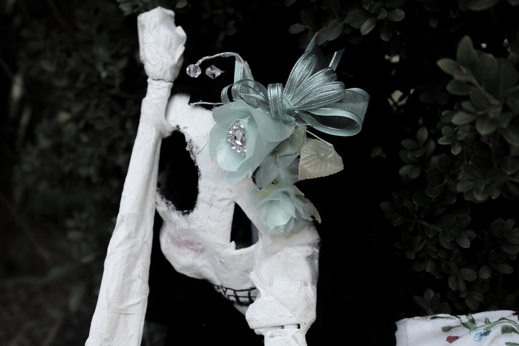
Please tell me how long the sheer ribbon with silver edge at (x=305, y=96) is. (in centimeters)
13.8 cm.

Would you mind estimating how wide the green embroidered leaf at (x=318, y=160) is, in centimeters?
4.1 cm.

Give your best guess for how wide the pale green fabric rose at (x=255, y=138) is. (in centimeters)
6.7 cm.

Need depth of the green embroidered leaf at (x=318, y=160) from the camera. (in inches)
28.8 in.

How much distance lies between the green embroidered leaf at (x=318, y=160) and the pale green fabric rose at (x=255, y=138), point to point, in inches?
2.5 in.

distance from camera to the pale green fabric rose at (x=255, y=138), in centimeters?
72.1 cm.

